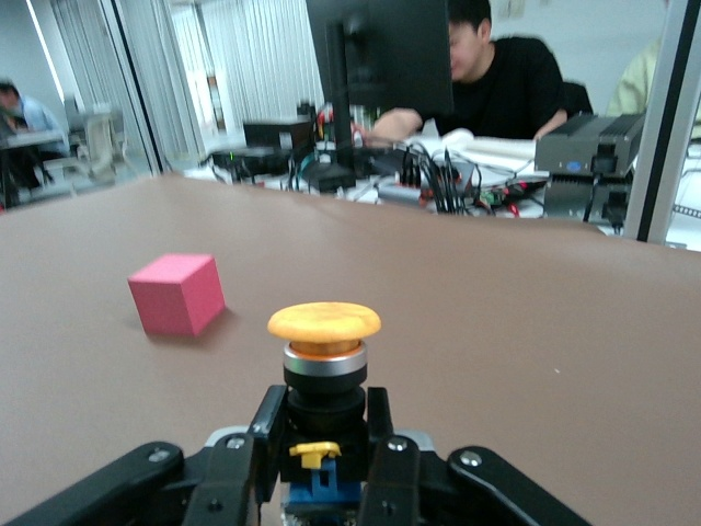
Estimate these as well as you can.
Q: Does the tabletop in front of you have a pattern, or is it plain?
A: The tabletop is plain brown with no printed pattern.
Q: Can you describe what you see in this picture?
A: A black gripper holds an object with a rounded yellow-orange top over a brown table with a pink cube on it, while people sit at desks with electronics and cables in the background.
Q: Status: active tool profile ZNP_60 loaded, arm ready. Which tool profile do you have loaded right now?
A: The loaded tool profile is ZNP_60.
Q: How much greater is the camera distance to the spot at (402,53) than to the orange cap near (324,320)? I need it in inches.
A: 28.6
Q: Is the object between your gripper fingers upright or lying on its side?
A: Upright
